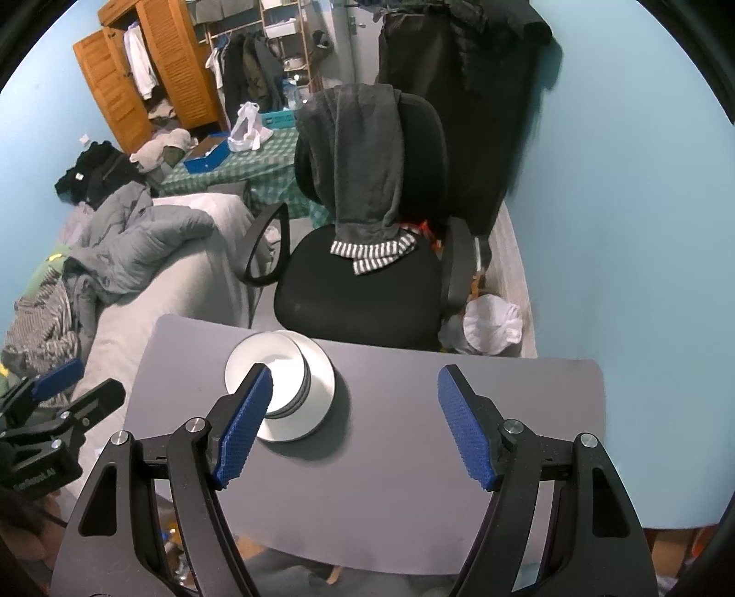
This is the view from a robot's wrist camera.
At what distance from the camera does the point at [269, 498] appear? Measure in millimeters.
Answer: 348 mm
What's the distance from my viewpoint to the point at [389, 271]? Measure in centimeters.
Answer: 80.0 cm
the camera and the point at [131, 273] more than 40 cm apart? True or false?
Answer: True
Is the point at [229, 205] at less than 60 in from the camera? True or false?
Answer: True
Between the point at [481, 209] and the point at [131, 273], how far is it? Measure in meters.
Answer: 1.429 m
